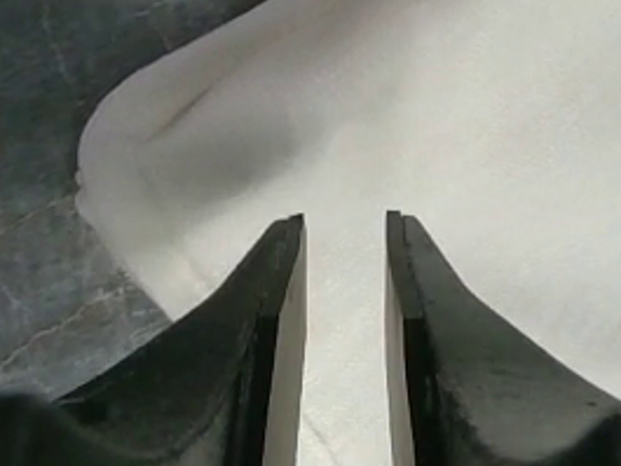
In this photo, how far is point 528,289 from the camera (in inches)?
8.62

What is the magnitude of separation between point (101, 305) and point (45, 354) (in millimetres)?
13

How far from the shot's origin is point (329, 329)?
195mm

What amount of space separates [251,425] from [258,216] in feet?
0.325

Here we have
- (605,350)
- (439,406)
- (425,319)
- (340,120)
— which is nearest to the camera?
(439,406)

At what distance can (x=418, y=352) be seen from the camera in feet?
0.314

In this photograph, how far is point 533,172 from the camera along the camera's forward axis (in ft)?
0.652

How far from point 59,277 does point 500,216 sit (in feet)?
0.308

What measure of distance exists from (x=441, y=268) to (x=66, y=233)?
7.1 centimetres

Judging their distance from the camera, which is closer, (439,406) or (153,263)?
(439,406)

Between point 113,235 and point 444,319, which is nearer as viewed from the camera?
point 444,319

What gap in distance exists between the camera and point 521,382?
0.086 metres

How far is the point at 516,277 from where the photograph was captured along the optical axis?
0.705 feet

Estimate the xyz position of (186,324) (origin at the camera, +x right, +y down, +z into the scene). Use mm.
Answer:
(-13, 10, 102)

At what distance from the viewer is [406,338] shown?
100 millimetres

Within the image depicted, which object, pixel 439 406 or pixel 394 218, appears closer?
pixel 439 406

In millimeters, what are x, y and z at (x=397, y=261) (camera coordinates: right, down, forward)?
(12, 4, 126)

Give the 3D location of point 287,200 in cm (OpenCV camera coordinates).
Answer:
(-0.4, -0.6, 17.2)

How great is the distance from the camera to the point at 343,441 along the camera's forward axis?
21.4 cm

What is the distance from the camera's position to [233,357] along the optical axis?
92mm

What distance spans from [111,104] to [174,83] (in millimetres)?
11

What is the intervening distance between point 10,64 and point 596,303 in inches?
6.17

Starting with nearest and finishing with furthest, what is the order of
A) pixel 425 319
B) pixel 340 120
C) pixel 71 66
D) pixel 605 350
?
pixel 425 319 → pixel 71 66 → pixel 340 120 → pixel 605 350
